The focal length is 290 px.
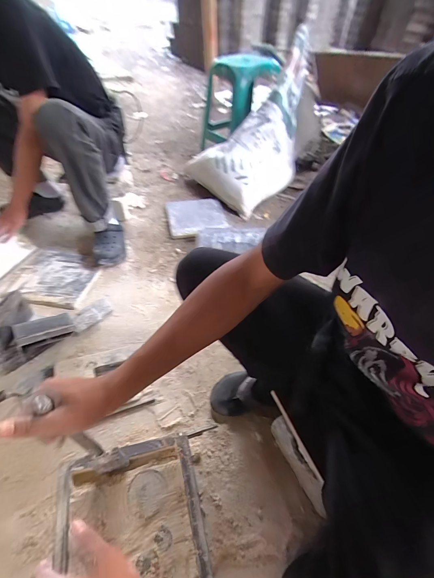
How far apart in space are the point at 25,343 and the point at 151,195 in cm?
85.8

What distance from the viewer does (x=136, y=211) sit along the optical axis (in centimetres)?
127.1

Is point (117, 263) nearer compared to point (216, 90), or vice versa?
point (117, 263)

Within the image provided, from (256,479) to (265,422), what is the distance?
0.398 ft

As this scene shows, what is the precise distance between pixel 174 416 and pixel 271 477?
0.263m

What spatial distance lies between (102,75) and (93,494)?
2794 mm

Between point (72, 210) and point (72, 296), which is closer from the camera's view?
point (72, 296)

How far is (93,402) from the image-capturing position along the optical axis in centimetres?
34.5

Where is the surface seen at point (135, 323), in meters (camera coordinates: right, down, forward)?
(-0.253, 0.107, 0.893)

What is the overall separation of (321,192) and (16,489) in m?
0.809

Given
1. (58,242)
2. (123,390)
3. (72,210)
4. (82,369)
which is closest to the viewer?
(123,390)

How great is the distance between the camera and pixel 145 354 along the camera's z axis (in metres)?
0.374

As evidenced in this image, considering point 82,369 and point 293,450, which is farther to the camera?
point 82,369

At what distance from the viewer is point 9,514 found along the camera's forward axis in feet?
1.904

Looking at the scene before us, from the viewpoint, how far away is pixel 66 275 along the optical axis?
992 millimetres

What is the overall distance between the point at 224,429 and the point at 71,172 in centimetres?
78.7

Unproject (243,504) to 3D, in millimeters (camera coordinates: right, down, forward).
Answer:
(58, 461, 612)

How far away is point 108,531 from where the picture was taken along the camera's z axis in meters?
0.478

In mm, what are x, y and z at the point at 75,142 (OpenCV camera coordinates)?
(-362, -376, 733)

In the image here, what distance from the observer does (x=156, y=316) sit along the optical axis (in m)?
0.912

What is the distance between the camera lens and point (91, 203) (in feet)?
3.001

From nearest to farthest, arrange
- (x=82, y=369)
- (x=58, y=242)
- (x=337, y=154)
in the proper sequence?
(x=337, y=154) < (x=82, y=369) < (x=58, y=242)

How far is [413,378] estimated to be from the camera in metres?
0.252
